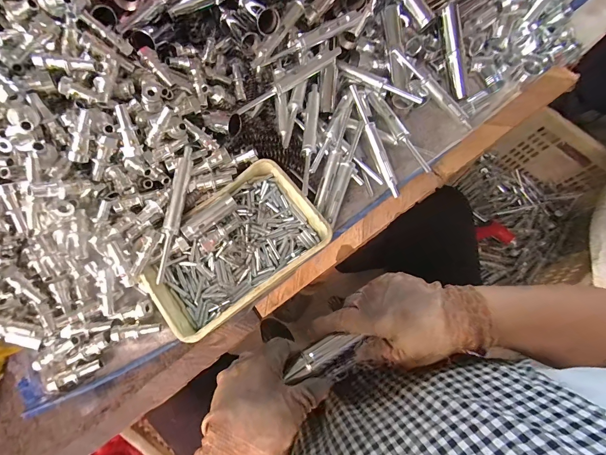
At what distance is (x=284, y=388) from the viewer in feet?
0.920

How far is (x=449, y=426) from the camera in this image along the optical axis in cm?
23.5

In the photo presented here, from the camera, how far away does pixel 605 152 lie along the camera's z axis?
0.777 m

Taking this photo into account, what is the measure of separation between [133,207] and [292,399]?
265mm

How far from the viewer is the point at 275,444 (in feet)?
0.826

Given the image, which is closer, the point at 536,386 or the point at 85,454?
the point at 536,386

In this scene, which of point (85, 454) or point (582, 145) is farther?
point (582, 145)

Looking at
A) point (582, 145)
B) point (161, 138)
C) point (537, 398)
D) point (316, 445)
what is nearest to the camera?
point (537, 398)

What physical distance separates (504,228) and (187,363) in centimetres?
82.2

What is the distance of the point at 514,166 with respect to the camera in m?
0.979

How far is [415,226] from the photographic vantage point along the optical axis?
68.3cm

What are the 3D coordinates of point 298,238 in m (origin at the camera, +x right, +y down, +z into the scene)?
(-0.007, 0.013, 0.382)

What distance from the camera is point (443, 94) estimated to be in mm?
436

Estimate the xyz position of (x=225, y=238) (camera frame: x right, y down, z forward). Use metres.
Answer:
(-0.092, 0.013, 0.361)

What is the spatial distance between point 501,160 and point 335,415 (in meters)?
1.003

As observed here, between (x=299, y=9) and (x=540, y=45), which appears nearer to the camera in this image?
(x=299, y=9)

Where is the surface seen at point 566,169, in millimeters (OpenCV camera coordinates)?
(734, -163, 877)

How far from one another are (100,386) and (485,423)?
14.32 inches

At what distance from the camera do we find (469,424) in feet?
0.752

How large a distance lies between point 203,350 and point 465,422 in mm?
259

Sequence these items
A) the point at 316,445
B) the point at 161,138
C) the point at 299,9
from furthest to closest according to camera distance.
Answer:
the point at 299,9
the point at 161,138
the point at 316,445

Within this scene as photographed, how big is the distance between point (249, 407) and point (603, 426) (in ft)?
0.783

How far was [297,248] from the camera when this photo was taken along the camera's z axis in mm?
384
